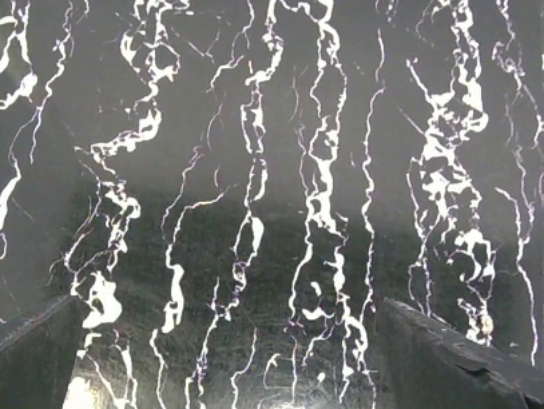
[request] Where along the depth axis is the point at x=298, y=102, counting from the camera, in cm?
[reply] 46.0
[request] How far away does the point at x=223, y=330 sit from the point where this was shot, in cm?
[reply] 38.8
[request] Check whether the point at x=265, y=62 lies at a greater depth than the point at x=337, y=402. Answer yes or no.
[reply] Yes.
